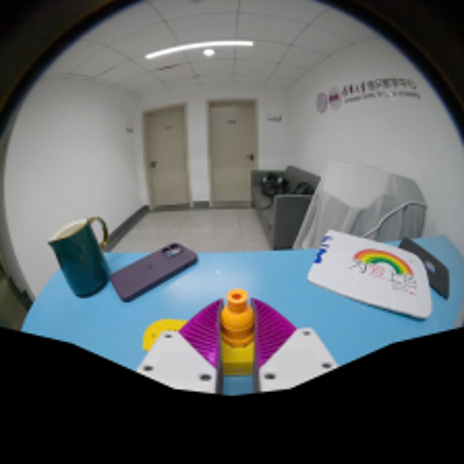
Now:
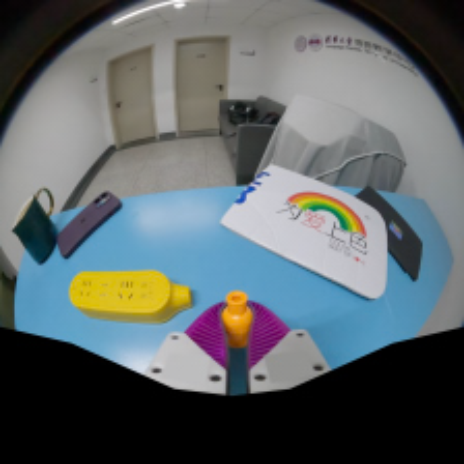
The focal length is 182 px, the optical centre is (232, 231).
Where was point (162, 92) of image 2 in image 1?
[197, 158]
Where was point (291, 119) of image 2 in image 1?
[329, 186]
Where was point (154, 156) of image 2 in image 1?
[189, 223]
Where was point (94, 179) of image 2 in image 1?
[126, 235]
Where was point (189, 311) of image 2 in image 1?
hidden
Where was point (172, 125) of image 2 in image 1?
[207, 194]
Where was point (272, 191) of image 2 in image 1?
[340, 252]
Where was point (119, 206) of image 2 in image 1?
[195, 260]
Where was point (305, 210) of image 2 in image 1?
[369, 264]
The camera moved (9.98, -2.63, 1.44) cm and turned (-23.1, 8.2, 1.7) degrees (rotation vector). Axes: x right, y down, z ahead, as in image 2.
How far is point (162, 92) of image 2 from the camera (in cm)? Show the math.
Match in image 1: (197, 158)
Lens distortion: too large to triangulate
Depth ≈ 218.0 cm
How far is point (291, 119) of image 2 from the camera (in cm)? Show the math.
Match in image 1: (329, 186)
Lens distortion: too large to triangulate
Depth ≈ 73.8 cm
